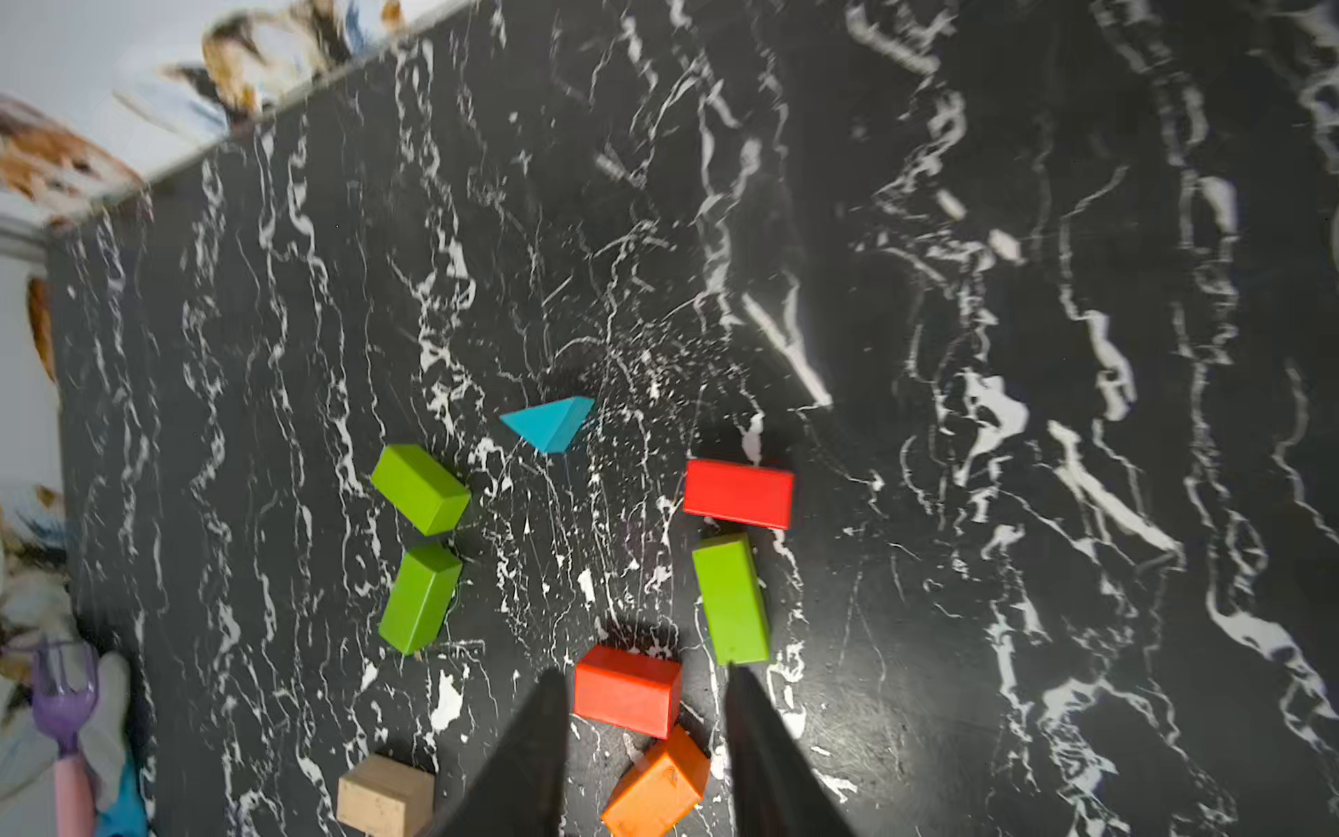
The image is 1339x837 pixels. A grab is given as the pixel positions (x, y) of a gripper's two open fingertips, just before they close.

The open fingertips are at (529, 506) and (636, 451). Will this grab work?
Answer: No

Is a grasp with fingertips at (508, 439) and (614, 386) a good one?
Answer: Yes

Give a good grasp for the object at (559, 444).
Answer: [[553, 467], [561, 388]]

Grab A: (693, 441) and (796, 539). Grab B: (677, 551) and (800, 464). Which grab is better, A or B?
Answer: A

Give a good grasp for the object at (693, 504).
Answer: [[679, 491], [811, 485]]

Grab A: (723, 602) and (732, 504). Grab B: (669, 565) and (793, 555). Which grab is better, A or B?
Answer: B

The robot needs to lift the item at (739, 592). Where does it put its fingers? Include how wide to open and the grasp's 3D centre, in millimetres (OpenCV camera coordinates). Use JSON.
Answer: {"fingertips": [[694, 596], [779, 581]], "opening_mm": 52, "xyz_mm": [48, 92, 278]}

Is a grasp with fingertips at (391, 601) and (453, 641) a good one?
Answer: Yes

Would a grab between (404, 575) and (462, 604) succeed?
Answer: Yes

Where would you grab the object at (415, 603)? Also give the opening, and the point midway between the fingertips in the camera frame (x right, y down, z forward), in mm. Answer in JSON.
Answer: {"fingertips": [[394, 563], [469, 627]], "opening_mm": 78, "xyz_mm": [-164, 118, 344]}

